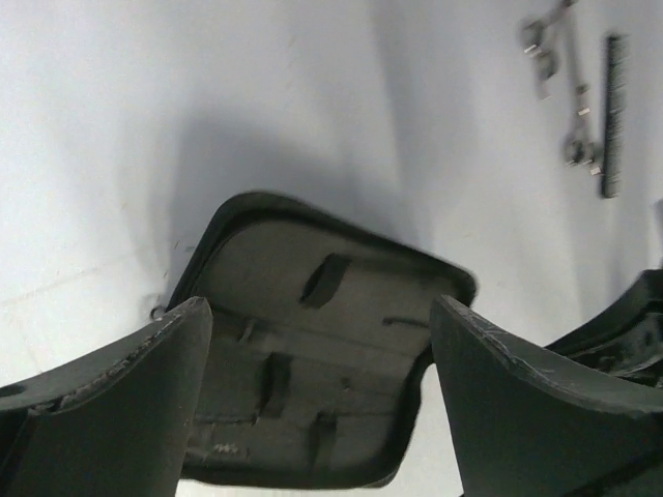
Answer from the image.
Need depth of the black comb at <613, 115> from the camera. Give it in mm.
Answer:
486
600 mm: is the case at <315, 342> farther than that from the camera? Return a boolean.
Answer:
False
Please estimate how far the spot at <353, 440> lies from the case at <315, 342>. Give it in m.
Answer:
0.086
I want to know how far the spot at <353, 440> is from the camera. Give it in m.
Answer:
0.337
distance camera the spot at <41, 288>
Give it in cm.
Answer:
23.8
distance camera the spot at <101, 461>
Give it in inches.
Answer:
3.0
